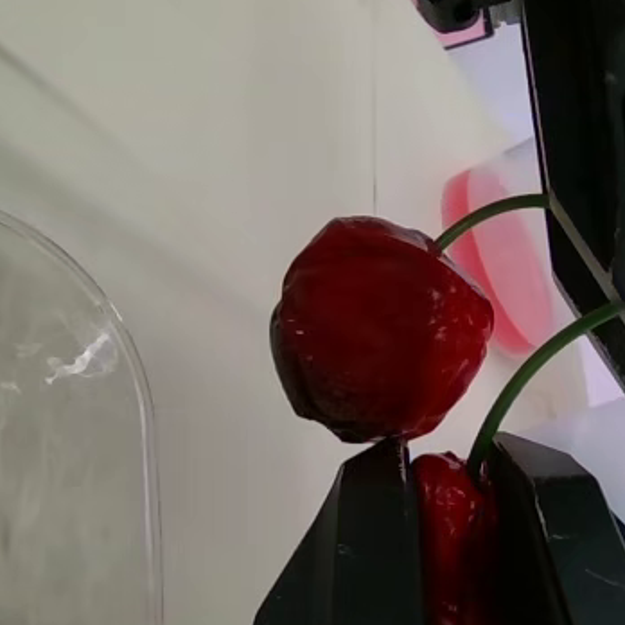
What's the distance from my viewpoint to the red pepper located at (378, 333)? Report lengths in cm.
8.8 cm.
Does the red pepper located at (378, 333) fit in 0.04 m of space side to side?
Yes.
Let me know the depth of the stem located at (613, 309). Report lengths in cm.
7.8 cm.
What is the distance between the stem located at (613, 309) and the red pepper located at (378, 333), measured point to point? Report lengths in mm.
28 mm.
